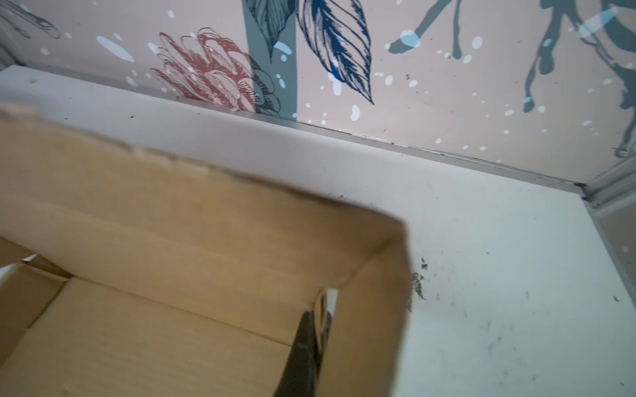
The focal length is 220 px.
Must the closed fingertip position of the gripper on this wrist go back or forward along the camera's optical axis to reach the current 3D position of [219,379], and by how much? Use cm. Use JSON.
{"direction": "forward", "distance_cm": 11.0}

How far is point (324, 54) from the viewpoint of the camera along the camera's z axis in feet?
1.18

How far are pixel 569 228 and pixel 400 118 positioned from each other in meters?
0.30

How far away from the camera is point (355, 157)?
1.270 ft

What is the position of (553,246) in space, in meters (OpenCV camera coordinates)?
(0.343, 0.070, 0.323)

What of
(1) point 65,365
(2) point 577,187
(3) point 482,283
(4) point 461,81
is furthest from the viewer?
(2) point 577,187

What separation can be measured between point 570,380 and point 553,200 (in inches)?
9.79

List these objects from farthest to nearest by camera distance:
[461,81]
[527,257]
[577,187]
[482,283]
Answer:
[577,187], [461,81], [527,257], [482,283]

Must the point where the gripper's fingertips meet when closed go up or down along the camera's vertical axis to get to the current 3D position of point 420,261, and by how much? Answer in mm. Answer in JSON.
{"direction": "down", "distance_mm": 33}

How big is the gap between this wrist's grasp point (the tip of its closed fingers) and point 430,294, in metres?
0.24

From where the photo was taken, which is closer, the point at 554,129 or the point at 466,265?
the point at 466,265

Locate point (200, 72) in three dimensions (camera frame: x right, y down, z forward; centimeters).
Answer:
(-22.5, -22.1, 43.0)

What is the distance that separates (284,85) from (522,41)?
13.70 inches

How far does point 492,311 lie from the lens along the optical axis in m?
0.27

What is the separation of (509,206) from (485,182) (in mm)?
49

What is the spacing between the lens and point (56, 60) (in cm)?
48.1

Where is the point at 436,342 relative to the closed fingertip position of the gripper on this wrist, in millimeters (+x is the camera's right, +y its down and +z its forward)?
(134, 104, 155)

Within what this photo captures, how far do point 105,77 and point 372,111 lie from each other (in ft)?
1.89

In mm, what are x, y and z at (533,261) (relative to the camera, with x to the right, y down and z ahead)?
(299, 86, 308)

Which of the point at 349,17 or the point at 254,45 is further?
the point at 254,45

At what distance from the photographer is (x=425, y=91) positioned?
1.193 ft

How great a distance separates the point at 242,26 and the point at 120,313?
0.39 m

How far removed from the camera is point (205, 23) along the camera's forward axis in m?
0.36

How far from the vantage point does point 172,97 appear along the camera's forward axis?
46.4 cm

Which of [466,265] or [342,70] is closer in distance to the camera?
[466,265]

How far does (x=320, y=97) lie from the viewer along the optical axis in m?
0.41

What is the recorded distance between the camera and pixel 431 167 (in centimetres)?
38.8
